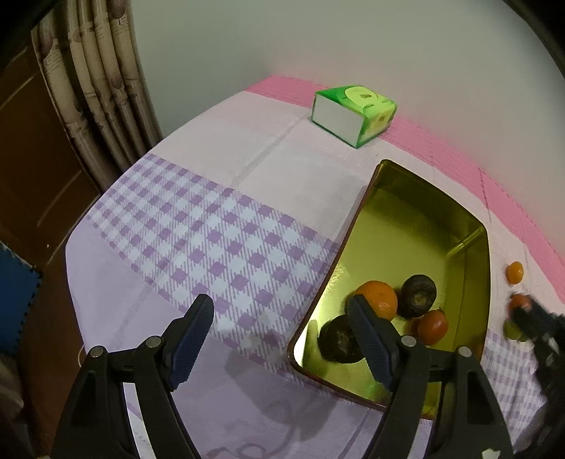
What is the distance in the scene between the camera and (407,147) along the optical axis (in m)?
0.328

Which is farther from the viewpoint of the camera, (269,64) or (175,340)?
(269,64)

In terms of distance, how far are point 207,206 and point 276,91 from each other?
334 mm

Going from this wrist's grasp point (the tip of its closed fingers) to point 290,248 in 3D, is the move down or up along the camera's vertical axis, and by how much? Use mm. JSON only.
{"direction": "up", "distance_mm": 26}

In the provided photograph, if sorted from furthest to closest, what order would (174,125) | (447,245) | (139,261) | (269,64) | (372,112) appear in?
(174,125), (269,64), (372,112), (447,245), (139,261)

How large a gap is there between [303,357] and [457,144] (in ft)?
1.745

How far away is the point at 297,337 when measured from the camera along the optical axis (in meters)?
0.125

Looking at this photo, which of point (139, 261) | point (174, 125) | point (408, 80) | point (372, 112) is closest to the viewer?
point (139, 261)

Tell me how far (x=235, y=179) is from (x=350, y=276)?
169 mm

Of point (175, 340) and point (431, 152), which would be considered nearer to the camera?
point (175, 340)

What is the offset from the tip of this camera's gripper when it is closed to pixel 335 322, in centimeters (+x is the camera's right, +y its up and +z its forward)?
(4.3, -3.0, 2.5)

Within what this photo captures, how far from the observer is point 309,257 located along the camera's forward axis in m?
0.205

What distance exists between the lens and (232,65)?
47.5cm

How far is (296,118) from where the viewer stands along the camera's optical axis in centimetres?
33.1

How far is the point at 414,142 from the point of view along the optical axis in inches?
13.43

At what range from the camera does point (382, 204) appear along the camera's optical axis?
0.804 ft

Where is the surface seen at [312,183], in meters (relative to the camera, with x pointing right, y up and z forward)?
(0.038, 0.068, 0.254)

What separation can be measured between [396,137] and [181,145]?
37.7 cm

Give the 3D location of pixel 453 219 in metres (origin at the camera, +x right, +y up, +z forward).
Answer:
(0.224, 0.026, 0.216)

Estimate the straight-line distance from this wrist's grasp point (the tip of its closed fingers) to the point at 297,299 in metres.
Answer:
0.059

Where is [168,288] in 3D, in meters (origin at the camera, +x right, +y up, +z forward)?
(-0.104, -0.046, 0.180)

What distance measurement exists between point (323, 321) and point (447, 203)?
20.6cm

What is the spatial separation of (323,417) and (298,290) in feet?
0.389

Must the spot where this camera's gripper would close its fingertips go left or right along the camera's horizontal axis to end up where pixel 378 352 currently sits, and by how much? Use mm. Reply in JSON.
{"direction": "right", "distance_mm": 39}

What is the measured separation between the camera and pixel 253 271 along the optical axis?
0.194 meters

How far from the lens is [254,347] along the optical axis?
162 millimetres

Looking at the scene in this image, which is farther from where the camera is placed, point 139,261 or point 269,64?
point 269,64
